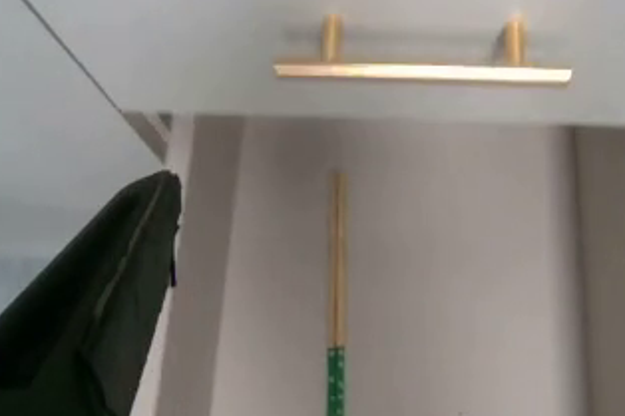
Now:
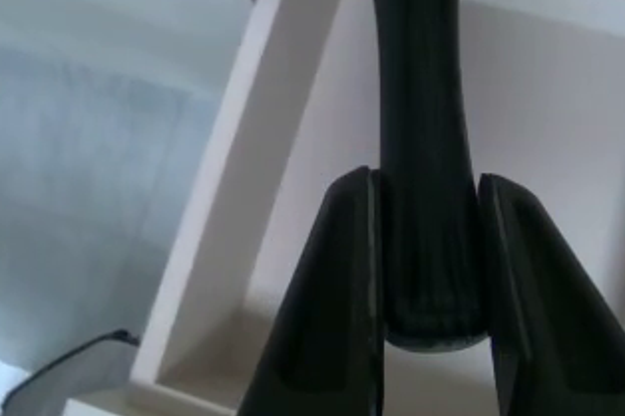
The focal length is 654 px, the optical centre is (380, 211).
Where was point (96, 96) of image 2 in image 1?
out of view
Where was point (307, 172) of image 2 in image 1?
[246, 318]
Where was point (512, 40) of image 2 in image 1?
[418, 148]
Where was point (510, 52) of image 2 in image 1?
[419, 159]
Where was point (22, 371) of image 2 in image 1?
out of view
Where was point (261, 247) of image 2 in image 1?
[209, 410]
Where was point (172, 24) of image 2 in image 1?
[69, 195]
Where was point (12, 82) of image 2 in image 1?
out of view
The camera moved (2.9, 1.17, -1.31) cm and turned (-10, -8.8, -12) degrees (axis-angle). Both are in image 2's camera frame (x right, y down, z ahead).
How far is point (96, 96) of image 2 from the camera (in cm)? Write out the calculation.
Match in image 1: out of view, so can't triangulate
Depth ≈ 105.4 cm
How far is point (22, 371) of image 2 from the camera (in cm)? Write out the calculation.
Match in image 1: out of view, so can't triangulate
Depth ≈ 102.7 cm
